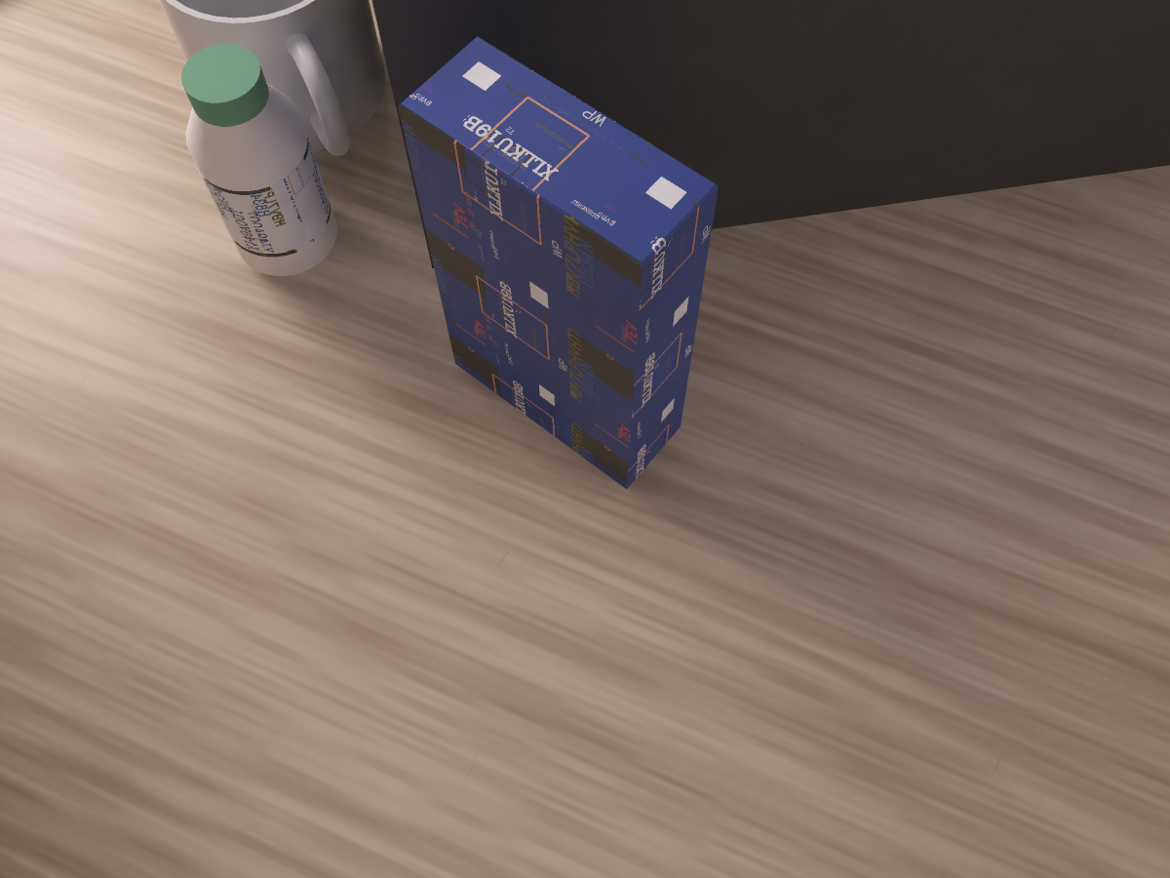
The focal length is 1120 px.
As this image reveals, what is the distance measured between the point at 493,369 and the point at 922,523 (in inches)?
7.33

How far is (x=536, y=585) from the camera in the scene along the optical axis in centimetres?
44.7

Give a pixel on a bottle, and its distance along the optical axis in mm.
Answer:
(256, 162), 446 mm

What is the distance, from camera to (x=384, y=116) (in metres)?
0.552

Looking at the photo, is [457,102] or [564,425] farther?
[564,425]

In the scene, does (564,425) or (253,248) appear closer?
(564,425)

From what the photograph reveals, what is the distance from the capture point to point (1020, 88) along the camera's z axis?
46.7 cm

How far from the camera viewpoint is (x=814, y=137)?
1.555 feet

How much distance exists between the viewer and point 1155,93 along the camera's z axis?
48.5 cm

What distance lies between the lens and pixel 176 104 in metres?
0.556

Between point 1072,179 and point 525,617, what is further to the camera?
point 1072,179

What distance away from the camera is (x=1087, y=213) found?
524 mm

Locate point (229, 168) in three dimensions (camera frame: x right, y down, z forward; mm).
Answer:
(-141, -107, 446)

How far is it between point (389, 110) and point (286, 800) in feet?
1.072

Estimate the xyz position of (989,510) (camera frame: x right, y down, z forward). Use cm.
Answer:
(16.5, 2.9, 46.0)

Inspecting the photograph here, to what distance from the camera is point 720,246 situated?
0.517 meters

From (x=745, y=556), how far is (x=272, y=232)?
0.796 feet

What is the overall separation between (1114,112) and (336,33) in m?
0.344
